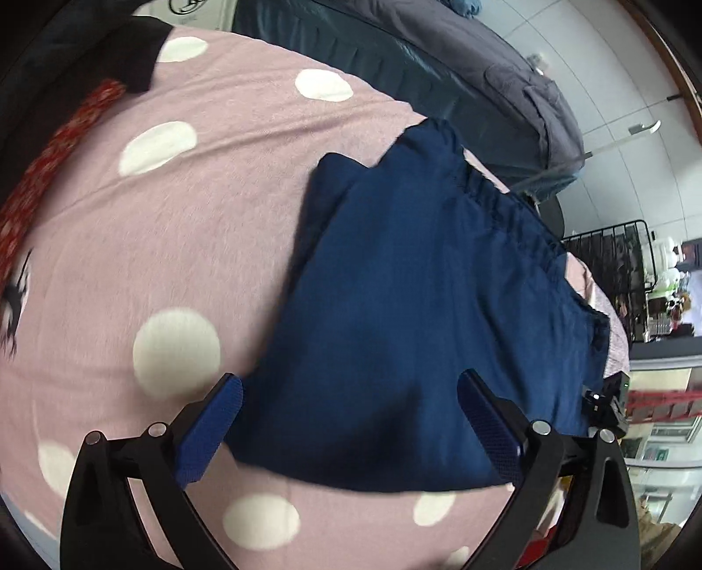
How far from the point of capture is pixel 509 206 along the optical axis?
0.205 metres

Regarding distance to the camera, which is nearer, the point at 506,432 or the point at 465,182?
the point at 506,432

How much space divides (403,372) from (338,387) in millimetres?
39

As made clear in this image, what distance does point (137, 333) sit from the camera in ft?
0.487

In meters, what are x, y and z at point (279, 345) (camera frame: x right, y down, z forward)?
(-0.039, 0.028, 0.148)

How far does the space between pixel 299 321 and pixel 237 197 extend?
118mm

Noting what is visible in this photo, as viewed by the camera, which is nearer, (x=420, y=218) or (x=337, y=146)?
(x=420, y=218)

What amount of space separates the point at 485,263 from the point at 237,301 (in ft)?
0.626

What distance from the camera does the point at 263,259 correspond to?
0.193 meters

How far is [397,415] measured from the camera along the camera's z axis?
149 mm

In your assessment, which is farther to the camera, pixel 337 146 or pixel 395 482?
pixel 337 146

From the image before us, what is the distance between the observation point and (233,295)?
0.181m

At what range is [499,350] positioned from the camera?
7.39 inches

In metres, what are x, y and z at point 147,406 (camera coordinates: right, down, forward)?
(-0.146, 0.080, 0.143)

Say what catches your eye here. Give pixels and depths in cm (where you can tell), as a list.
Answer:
- red patterned cloth (53,149)
- black wire rack (614,263)
- folded navy blue garment (421,307): 16.6 cm

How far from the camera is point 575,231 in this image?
114.5 cm

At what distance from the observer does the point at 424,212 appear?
0.572 feet

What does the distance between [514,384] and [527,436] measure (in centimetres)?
15.0
